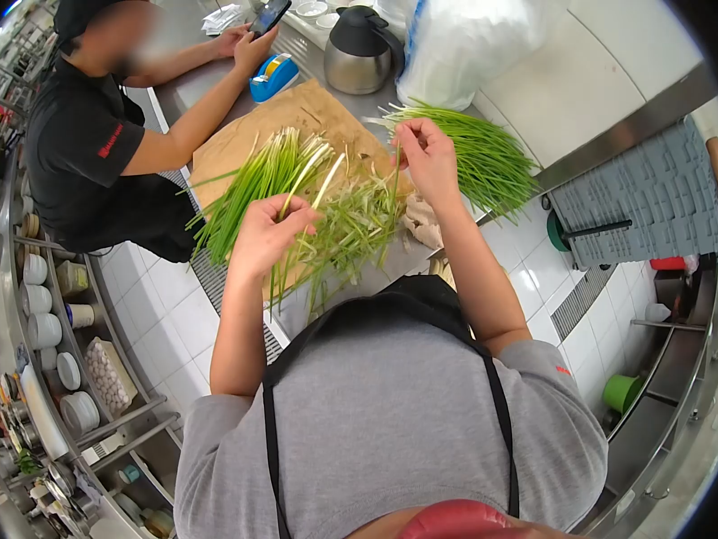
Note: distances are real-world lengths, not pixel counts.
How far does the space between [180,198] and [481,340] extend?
39.92 inches

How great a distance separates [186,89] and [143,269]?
4.229ft

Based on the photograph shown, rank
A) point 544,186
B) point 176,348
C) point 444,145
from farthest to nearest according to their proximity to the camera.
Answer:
point 176,348 → point 544,186 → point 444,145

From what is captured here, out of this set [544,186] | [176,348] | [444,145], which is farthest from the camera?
[176,348]

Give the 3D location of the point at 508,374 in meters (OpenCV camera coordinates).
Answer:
(0.131, 0.090, 0.202)

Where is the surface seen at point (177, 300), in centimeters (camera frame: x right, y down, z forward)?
(-101.2, 16.7, 129.5)

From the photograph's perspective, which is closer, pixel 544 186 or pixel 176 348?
pixel 544 186

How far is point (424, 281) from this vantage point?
0.487 meters

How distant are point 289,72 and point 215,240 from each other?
1.228 ft

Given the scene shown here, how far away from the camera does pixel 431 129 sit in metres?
0.280

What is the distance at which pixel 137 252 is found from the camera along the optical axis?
131.9 centimetres

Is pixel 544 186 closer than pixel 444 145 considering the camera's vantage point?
No

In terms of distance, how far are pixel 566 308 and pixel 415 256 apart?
163.3 cm

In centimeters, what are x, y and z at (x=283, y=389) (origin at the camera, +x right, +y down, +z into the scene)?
(-6.3, 10.1, 21.2)

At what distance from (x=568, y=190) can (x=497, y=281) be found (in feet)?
4.481

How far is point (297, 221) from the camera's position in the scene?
0.865 feet

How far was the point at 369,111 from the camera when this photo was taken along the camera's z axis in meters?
0.533

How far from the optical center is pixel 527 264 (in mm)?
1485

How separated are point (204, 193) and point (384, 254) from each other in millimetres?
362

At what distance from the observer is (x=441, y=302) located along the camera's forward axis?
478 mm

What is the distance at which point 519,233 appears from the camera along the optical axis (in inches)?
55.95

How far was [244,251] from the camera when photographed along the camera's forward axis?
0.260 metres
